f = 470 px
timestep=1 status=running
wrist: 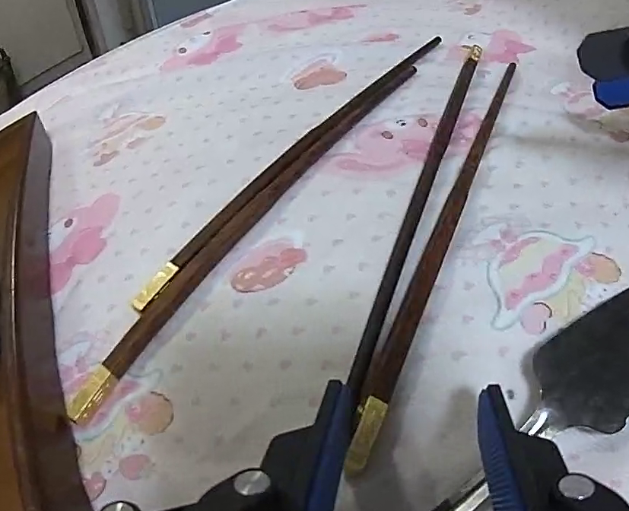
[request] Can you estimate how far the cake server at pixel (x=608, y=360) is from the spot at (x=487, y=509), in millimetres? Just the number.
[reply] 63
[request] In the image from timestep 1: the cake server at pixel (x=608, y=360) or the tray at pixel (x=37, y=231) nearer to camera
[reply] cake server
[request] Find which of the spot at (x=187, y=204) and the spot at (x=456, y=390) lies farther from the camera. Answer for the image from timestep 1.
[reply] spot at (x=187, y=204)
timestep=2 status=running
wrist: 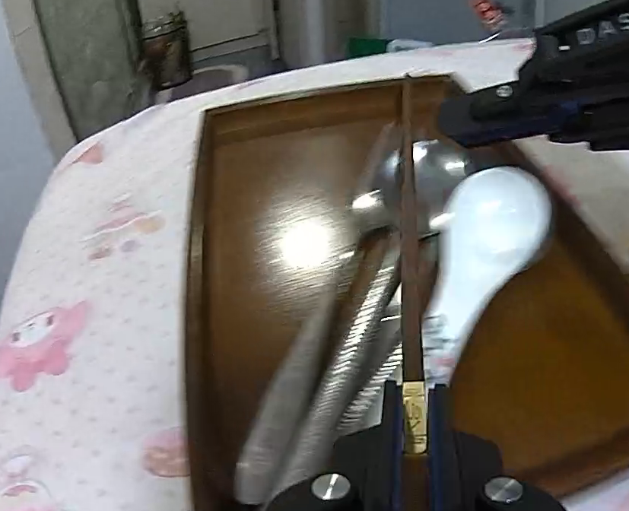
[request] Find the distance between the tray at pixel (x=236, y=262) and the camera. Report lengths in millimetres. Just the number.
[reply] 218
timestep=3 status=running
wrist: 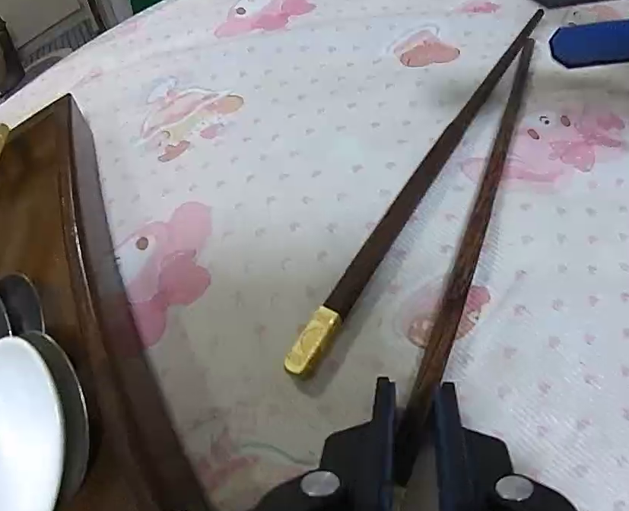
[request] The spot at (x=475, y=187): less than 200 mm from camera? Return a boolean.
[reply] true
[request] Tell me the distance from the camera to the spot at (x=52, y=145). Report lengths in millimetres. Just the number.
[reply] 204
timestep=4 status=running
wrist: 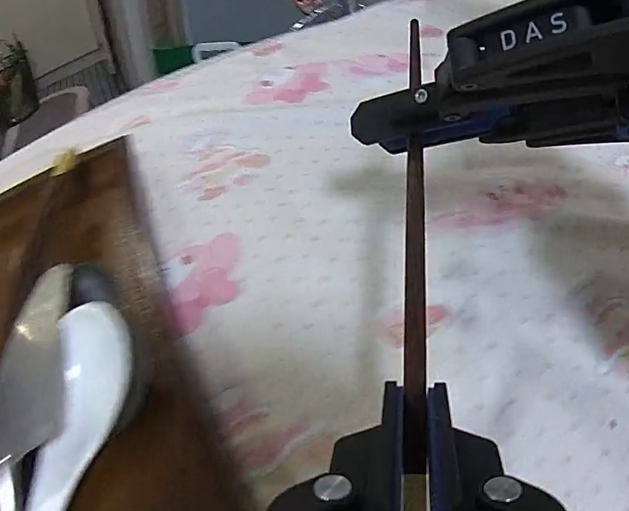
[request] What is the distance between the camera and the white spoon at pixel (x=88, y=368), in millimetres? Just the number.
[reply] 159
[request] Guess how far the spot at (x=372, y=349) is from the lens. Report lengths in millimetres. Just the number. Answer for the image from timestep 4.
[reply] 189
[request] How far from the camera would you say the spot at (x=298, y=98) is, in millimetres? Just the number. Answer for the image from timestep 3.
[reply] 210
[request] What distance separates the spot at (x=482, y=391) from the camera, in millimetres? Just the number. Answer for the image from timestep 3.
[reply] 123
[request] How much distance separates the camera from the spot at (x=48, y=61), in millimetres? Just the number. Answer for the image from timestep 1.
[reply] 1808
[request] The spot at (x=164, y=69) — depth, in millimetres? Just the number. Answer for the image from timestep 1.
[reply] 312
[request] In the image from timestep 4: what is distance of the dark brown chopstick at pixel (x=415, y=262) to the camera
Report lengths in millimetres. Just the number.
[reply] 149
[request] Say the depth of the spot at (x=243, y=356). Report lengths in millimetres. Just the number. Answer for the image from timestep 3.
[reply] 143
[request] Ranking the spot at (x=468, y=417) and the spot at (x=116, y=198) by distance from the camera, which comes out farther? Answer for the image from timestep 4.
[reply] spot at (x=116, y=198)
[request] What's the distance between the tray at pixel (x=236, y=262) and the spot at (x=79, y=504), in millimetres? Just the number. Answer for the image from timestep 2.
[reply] 130
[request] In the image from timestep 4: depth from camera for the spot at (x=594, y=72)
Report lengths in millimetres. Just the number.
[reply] 97
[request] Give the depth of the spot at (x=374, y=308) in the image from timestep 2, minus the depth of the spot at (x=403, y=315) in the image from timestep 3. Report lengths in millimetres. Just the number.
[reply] 31
